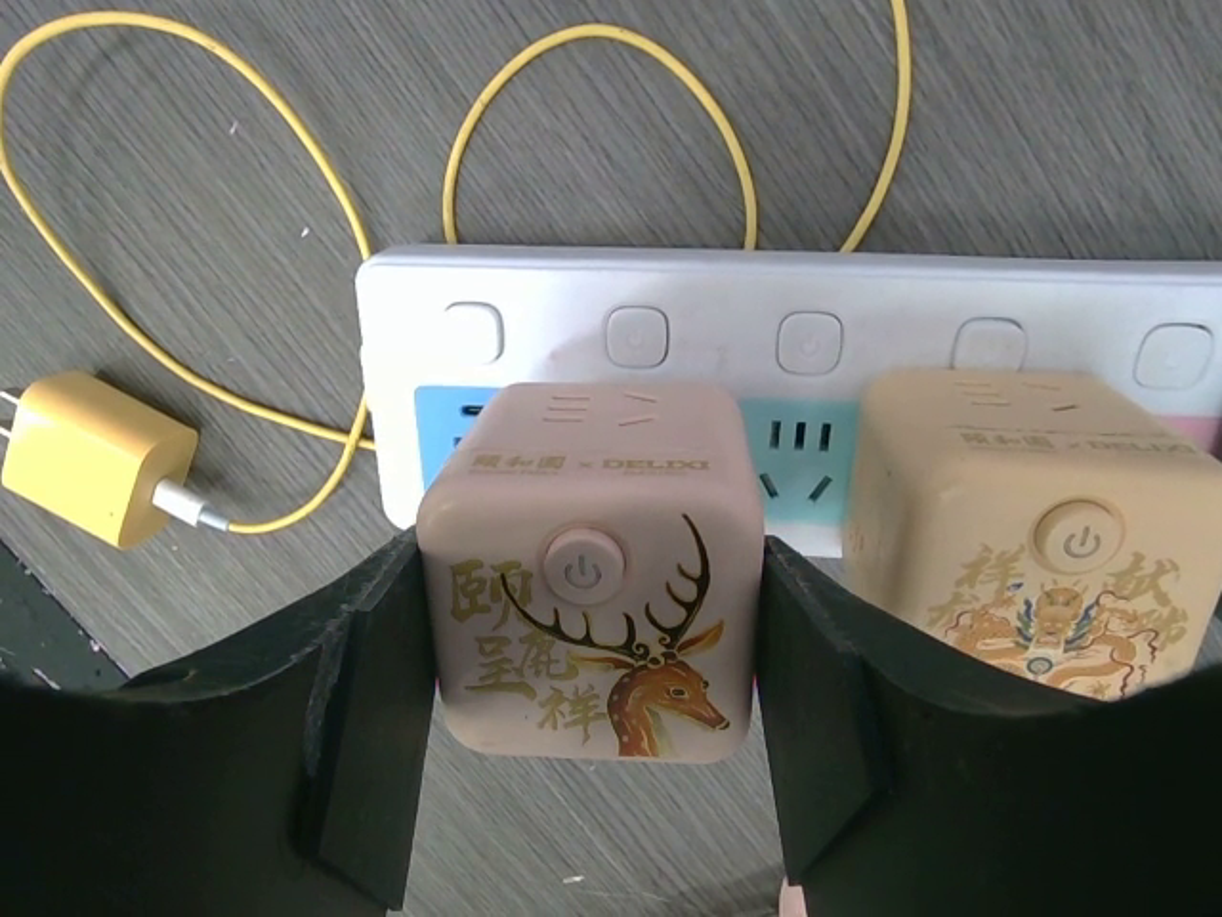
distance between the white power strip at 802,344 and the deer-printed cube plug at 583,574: 92 millimetres
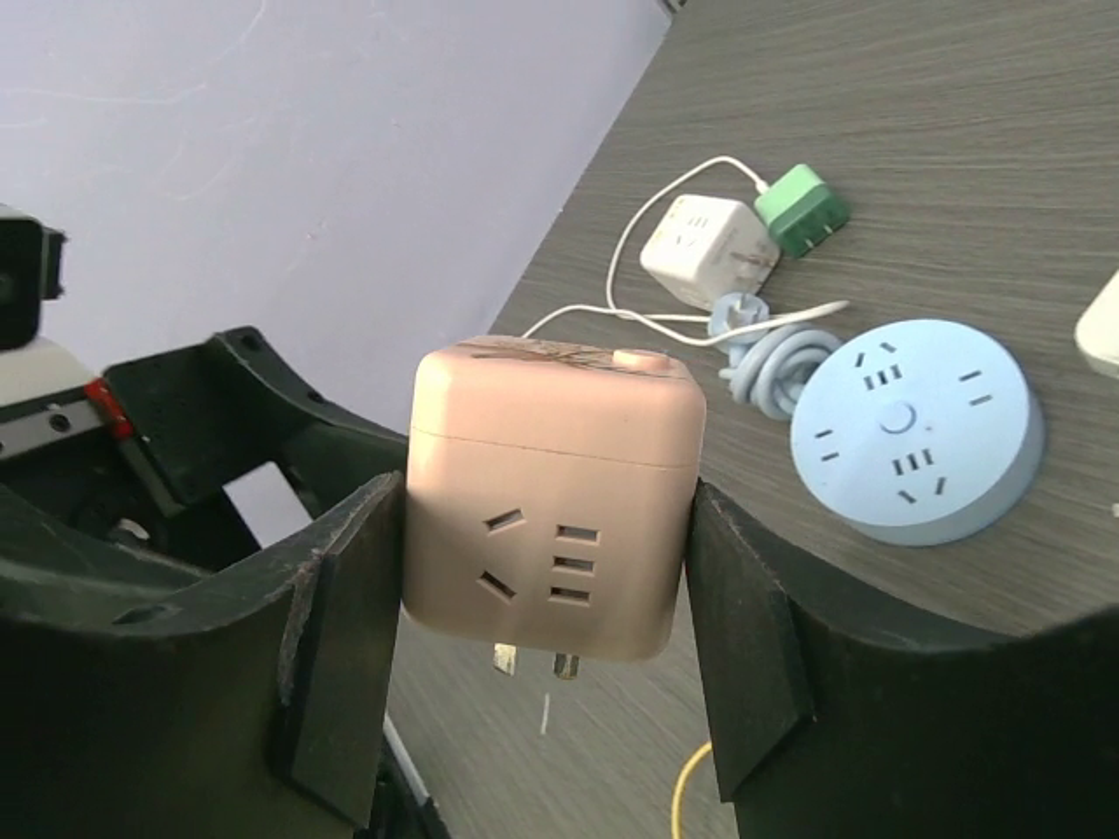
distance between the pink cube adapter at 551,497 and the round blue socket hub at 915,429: 225 millimetres
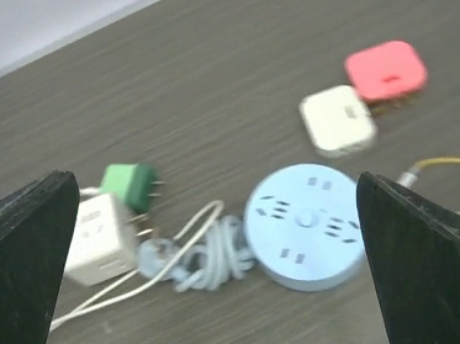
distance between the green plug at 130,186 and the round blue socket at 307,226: 168 millimetres
